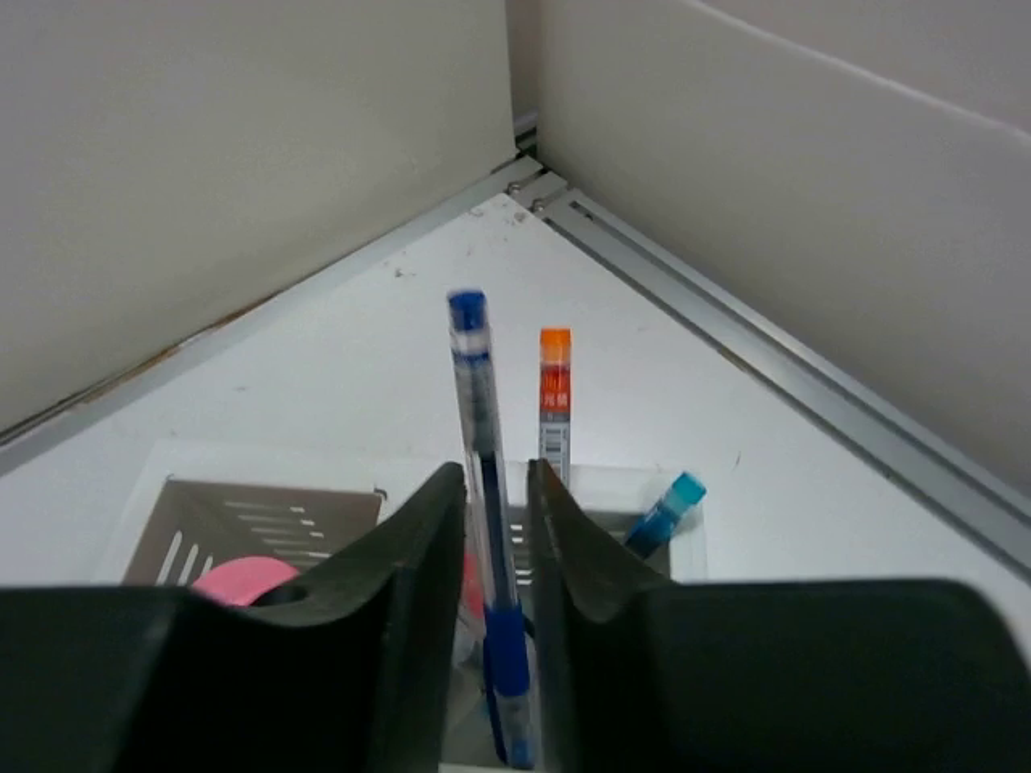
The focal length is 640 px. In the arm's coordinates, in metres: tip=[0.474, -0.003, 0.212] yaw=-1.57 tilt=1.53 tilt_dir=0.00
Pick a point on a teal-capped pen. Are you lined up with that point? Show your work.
Teal-capped pen: at (669, 506)
Spot straight below the gripper: (533, 674)
Error right in the picture ≈ 0.047 m
Error up in the picture ≈ 0.012 m
Picture right, in the arm's axes = (cos(yaw), sin(yaw)) = (cos(-1.57), sin(-1.57)) = (0.001, -1.000)
Picture up, in the arm's axes = (-sin(yaw), cos(yaw)) = (1.000, 0.001)
Move = error right × picture right + error up × picture up = 0.047 × (0.001, -1.000) + 0.012 × (1.000, 0.001) = (0.012, -0.047) m
Goal = tip + move = (0.474, -0.003) + (0.012, -0.047) = (0.486, -0.050) m
Length of the move = √(0.012² + (-0.047)²) = 0.049 m
Lined up (within 0.02 m)? 0.049 ≥ 0.02, so no
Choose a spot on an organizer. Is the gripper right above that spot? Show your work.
Organizer: at (242, 516)
Spot straight below the gripper: (533, 674)
Error right in the picture ≈ -0.096 m
Error up in the picture ≈ 0.025 m
Picture right, in the arm's axes = (cos(yaw), sin(yaw)) = (cos(-1.57), sin(-1.57)) = (0.001, -1.000)
Picture up, in the arm's axes = (-sin(yaw), cos(yaw)) = (1.000, 0.001)
Move = error right × picture right + error up × picture up = -0.096 × (0.001, -1.000) + 0.025 × (1.000, 0.001) = (0.025, 0.096) m
Goal = tip + move = (0.474, -0.003) + (0.025, 0.096) = (0.499, 0.093) m
Length of the move = √(0.025² + 0.096²) = 0.099 m
Lined up (within 0.02 m)? 0.099 ≥ 0.02, so no
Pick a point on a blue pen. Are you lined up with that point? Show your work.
Blue pen: at (484, 483)
Spot straight below the gripper: (533, 674)
Error right in the picture ≈ -0.003 m
Error up in the picture ≈ 0.001 m
Picture right, in the arm's axes = (cos(yaw), sin(yaw)) = (cos(-1.57), sin(-1.57)) = (0.001, -1.000)
Picture up, in the arm's axes = (-sin(yaw), cos(yaw)) = (1.000, 0.001)
Move = error right × picture right + error up × picture up = -0.003 × (0.001, -1.000) + 0.001 × (1.000, 0.001) = (0.001, 0.003) m
Goal = tip + move = (0.474, -0.003) + (0.001, 0.003) = (0.475, 0.000) m
Length of the move = √(0.001² + 0.003²) = 0.003 m
Lined up (within 0.02 m)? 0.003 < 0.02, so yes
